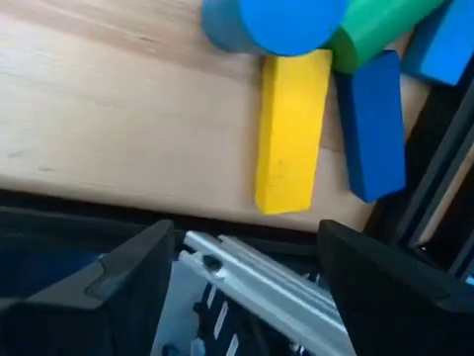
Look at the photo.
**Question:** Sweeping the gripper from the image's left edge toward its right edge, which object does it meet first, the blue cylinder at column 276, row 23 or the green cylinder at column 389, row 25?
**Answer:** the blue cylinder

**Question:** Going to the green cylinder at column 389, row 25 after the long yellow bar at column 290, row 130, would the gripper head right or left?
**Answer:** right

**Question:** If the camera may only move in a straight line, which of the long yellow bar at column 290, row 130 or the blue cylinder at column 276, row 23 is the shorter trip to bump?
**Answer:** the blue cylinder

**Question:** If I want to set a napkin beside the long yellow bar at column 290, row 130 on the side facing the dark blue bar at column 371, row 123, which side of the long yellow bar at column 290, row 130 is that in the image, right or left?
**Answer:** right

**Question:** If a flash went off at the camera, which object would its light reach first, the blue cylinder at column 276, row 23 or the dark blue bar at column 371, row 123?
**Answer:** the blue cylinder

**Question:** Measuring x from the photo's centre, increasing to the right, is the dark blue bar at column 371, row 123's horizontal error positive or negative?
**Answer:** positive

